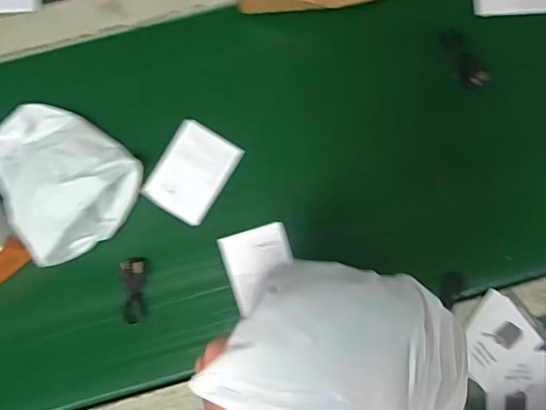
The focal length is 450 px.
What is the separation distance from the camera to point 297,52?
579 mm

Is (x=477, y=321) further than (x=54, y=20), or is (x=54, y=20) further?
(x=54, y=20)

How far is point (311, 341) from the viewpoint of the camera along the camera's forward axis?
0.246 metres

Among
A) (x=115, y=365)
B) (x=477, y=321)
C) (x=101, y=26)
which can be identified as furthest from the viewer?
(x=101, y=26)

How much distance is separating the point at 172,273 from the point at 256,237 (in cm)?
10.5

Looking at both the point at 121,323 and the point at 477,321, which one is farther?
the point at 121,323

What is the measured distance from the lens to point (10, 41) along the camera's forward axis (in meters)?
0.597

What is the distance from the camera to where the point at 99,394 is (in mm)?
518

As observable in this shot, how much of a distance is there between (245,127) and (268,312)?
38.2cm

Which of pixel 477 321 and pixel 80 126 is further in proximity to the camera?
pixel 80 126

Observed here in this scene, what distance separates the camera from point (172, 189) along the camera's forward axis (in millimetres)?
546

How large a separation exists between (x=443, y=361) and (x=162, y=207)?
1.265 ft

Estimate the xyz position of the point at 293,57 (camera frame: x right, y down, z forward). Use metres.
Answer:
(0.031, -0.172, 0.581)

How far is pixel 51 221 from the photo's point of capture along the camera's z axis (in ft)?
1.596

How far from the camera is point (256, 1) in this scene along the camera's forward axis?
1.780 ft

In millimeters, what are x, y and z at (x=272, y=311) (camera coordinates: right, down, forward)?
(1, 61, 253)

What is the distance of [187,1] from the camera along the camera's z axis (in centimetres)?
57.3

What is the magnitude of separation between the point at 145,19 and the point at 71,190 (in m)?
0.219

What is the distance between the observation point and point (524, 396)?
451mm

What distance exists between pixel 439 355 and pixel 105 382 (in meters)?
0.413

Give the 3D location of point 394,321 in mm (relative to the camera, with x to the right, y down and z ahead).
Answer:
(70, 67, 245)

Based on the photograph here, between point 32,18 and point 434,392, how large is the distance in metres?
0.587

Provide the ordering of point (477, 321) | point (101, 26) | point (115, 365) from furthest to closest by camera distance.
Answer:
1. point (101, 26)
2. point (115, 365)
3. point (477, 321)
